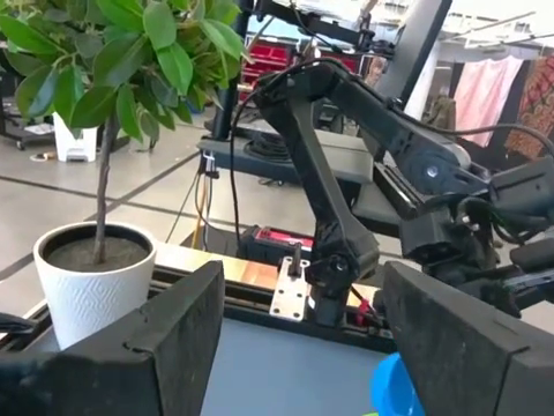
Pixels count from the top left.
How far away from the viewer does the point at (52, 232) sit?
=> 438 mm
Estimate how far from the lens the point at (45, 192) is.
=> 2932 mm
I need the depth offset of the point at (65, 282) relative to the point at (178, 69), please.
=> 110 mm
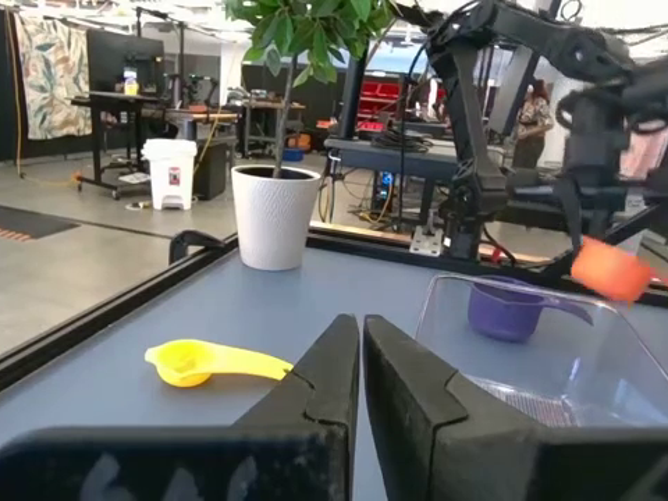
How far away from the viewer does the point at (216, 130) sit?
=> 4933 mm
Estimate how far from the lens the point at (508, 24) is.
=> 649 mm
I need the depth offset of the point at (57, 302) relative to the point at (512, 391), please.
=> 1855 mm
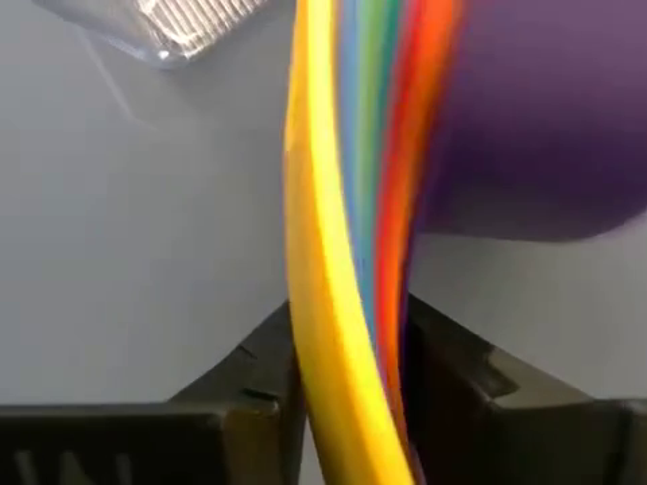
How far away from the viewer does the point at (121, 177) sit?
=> 173 mm
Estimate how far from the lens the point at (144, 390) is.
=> 169 mm
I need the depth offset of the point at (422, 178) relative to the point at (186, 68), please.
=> -86 mm
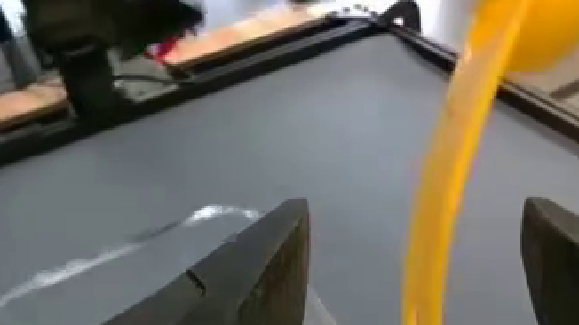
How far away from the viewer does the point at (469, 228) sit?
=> 464 mm
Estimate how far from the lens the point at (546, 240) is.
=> 90 mm
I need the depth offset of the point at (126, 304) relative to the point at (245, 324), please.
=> 400 mm
